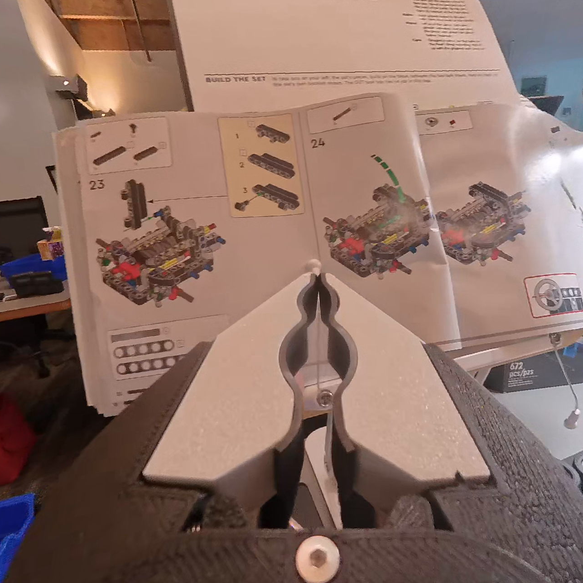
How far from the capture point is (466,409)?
0.074 meters

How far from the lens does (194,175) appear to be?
261mm

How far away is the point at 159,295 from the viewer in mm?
247

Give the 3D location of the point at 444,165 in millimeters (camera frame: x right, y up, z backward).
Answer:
(121, 97, -283)

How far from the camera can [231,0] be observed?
0.998 feet

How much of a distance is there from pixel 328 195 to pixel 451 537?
0.240 meters

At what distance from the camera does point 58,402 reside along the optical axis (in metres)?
2.051

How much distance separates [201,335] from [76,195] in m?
0.126

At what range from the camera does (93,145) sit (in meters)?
0.262

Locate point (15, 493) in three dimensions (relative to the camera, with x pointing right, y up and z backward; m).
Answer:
(-1.037, -0.775, -1.433)

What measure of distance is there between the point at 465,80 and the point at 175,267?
0.292 m

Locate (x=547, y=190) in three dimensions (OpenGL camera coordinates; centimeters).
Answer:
(21.0, 8.1, -28.6)

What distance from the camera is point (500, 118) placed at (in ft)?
0.962

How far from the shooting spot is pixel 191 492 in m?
0.062

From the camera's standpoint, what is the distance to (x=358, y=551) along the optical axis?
0.048 meters
